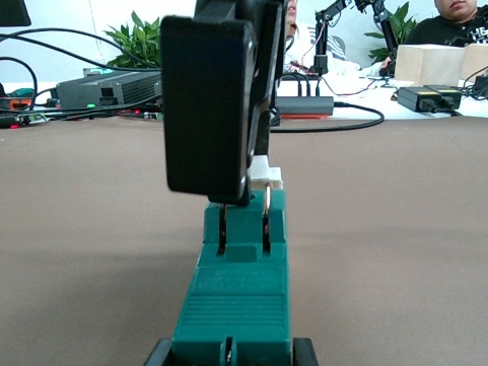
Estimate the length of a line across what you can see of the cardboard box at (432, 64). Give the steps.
Real size ≈ 15.3 cm
Edge pixels: (397, 64), (461, 65)
Size in pixels = √((461 - 397)² + (65 - 64)²) = 64 px
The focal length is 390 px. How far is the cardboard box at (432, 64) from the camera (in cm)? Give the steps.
Depth = focal length · real size / size in pixels = 390 · 15.3 / 64 = 93.2 cm
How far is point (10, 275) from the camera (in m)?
0.234
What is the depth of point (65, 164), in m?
0.432
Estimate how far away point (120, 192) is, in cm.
35.3
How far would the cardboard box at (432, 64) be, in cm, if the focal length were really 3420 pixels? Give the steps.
Depth = focal length · real size / size in pixels = 3420 · 15.3 / 64 = 817.6 cm
